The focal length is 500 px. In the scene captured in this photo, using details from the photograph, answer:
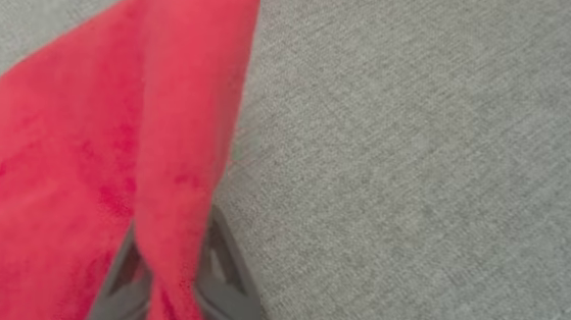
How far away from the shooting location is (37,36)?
20.2cm

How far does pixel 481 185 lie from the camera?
0.508 ft

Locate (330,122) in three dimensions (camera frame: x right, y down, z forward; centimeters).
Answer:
(1.4, -1.2, 17.0)

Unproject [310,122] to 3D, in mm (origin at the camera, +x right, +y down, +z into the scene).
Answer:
(7, -12, 170)

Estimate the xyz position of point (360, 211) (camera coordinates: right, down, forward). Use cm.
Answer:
(2.1, 1.5, 15.1)

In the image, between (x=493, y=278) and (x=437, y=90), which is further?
(x=437, y=90)

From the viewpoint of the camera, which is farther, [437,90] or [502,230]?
[437,90]

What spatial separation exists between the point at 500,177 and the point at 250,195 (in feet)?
0.235

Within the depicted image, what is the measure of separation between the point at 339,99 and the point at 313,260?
0.197ft

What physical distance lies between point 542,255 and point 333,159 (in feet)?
0.201

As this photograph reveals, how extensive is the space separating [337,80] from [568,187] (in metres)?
0.075

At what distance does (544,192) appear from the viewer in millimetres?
152

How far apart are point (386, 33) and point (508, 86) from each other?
45 millimetres

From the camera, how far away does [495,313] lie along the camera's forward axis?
130 mm

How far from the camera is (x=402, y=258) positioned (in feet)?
0.464

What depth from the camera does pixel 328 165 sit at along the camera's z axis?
6.31 inches

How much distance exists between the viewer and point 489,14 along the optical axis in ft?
0.645

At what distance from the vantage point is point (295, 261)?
14.1cm

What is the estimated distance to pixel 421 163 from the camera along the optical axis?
0.524ft
